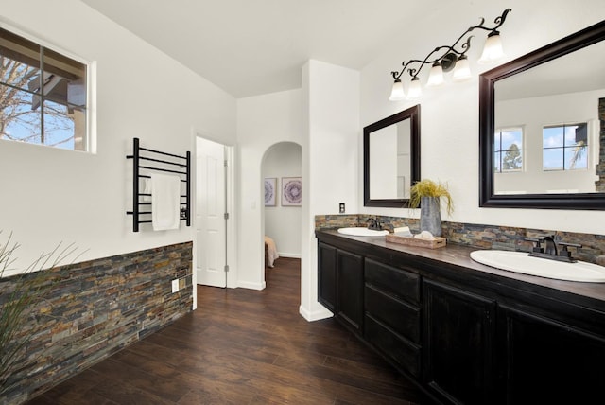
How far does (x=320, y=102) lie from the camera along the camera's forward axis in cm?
277

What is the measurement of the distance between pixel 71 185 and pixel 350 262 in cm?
217

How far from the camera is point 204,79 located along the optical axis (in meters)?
3.15

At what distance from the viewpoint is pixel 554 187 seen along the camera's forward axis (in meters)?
1.36

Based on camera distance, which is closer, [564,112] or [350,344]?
[564,112]

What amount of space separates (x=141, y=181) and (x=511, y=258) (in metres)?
2.82

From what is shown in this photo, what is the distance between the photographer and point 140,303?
7.73 ft

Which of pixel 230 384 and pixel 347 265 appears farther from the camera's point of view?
pixel 347 265

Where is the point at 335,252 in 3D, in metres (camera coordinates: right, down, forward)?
(0.30, 0.46, 2.40)

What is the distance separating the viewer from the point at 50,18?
174cm

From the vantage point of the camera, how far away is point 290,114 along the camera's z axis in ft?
11.2

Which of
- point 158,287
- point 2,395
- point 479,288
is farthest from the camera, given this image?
point 158,287

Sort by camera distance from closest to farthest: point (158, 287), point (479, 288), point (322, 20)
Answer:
point (479, 288) → point (322, 20) → point (158, 287)

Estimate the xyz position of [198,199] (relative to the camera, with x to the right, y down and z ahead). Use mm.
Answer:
(-1543, -49, 3846)

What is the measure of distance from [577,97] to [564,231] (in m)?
0.67

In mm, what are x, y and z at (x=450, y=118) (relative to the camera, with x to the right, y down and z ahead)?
(1105, -625, 1928)

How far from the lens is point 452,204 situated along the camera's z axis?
6.26 ft

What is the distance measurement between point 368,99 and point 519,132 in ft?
5.16

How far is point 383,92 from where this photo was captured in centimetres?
259

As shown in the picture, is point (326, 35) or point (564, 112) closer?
point (564, 112)

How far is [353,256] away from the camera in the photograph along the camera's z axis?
83.4 inches

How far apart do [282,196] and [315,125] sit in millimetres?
3228

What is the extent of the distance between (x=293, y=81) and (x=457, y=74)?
202 cm
